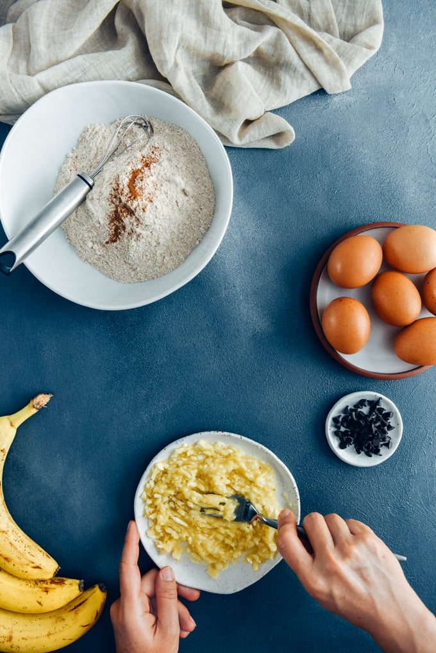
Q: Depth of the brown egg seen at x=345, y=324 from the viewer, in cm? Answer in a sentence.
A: The brown egg seen at x=345, y=324 lies at roughly 65.3 cm from the camera.
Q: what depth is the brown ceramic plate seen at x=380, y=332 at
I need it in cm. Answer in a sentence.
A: The brown ceramic plate seen at x=380, y=332 appears at a camera distance of 68.7 cm.
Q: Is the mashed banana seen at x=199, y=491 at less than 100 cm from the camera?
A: yes
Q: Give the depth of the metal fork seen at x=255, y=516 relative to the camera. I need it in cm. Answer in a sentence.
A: The z-distance from the camera to the metal fork seen at x=255, y=516 is 66.1 cm.
